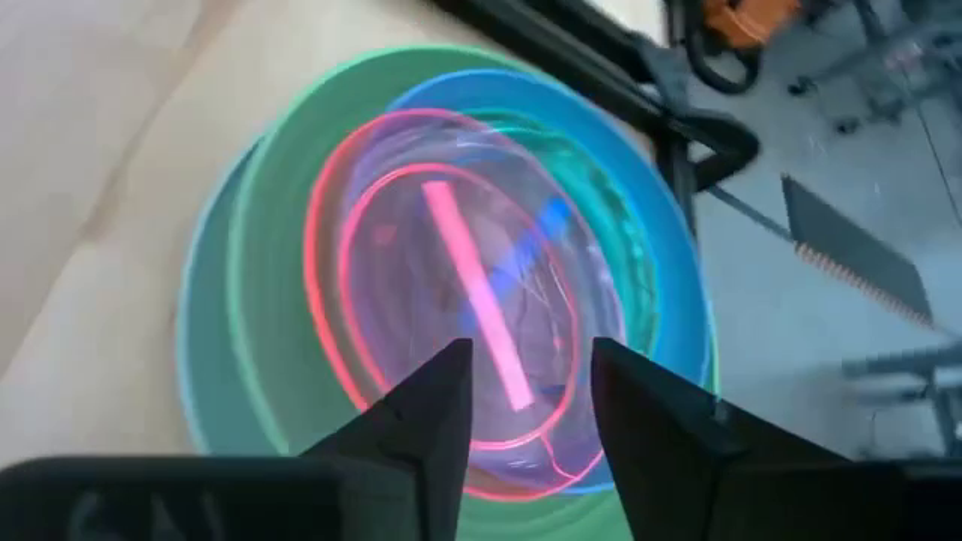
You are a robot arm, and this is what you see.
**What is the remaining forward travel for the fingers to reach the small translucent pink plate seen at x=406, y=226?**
~8.1 cm

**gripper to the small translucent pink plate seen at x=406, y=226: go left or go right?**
Left

